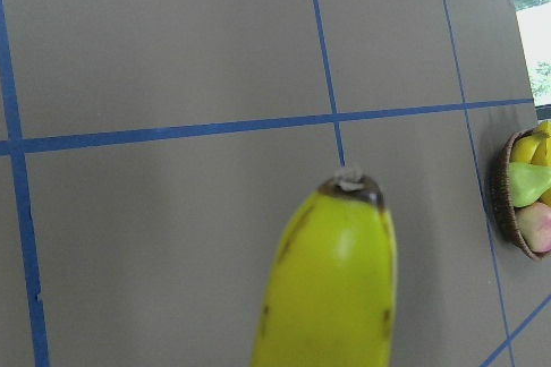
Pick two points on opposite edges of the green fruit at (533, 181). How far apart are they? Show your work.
Real span ≈ 6.3 cm
Endpoints: (533, 164), (533, 202)
Span in pixels = 202 - 164 = 38 px
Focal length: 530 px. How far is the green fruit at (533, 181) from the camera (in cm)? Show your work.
Depth = focal length × real span / span in pixels = 530 × 6.3 / 38 = 87.9 cm
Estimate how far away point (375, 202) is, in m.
0.14
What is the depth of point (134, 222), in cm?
41.8
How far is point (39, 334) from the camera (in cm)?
35.3
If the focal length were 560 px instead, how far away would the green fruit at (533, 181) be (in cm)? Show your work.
Depth = focal length × real span / span in pixels = 560 × 6.3 / 38 = 92.8 cm
